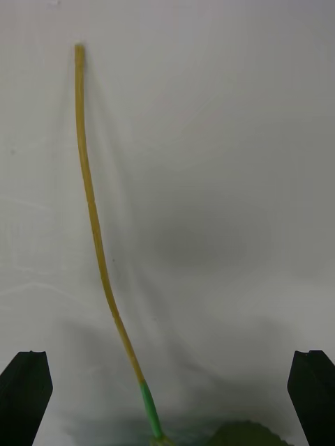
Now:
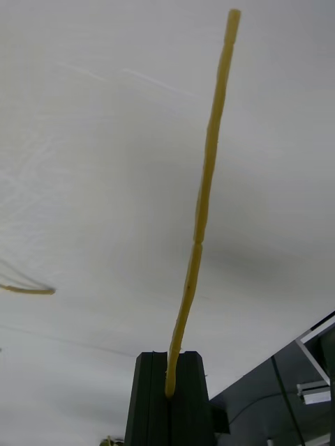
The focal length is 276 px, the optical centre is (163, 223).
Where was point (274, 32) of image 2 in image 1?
[111, 132]
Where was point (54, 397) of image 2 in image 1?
out of view
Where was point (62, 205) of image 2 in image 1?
out of view
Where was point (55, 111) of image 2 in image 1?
out of view
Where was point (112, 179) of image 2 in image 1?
out of view
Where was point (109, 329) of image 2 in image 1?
out of view
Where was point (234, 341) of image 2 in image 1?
out of view
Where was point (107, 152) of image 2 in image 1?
out of view
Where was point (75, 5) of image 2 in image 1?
out of view
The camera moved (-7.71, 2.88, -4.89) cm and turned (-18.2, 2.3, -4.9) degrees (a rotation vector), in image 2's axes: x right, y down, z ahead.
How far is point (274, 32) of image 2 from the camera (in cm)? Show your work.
In image 1: (111, 132)
Lens distortion: too large to triangulate
Estimated depth ≈ 14.0 cm
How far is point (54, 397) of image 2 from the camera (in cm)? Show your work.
In image 1: out of view, so can't triangulate
Estimated depth ≈ 41.9 cm
